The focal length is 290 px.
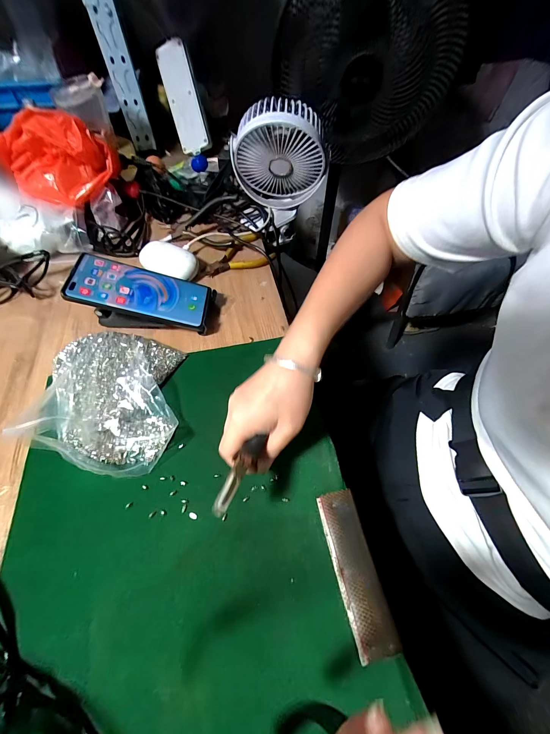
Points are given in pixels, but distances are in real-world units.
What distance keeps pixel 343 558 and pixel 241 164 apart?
57.1 cm

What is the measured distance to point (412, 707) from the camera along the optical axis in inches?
8.03

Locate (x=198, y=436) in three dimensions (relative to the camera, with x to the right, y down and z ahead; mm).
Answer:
(-84, 76, 315)

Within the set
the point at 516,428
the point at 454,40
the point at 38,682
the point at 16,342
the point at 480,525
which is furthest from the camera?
the point at 454,40

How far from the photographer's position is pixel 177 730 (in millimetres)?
203

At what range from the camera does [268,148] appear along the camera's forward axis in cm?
44.6

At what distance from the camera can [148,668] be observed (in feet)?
0.72

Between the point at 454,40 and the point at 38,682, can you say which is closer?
the point at 38,682

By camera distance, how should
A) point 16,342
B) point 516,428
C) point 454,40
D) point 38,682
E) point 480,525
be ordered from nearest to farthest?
point 516,428
point 38,682
point 480,525
point 16,342
point 454,40

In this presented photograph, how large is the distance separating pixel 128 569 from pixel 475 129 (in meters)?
1.77

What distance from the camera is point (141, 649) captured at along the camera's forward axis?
0.739 ft

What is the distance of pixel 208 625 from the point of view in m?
0.23

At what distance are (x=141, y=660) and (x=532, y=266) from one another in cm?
40.8

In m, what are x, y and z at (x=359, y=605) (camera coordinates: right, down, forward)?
(0.069, 0.194, 0.234)

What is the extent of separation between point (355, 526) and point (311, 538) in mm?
42

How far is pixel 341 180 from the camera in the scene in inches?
41.15

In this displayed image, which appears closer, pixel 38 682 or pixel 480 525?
pixel 38 682

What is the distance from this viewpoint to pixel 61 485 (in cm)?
28.7

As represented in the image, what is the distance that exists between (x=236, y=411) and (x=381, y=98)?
0.87 meters

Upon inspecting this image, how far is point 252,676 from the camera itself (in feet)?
0.71

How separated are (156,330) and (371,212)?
305 millimetres

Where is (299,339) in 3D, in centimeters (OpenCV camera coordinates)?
(2.2, -2.5, 25.4)

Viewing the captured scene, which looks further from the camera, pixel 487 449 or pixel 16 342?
pixel 16 342
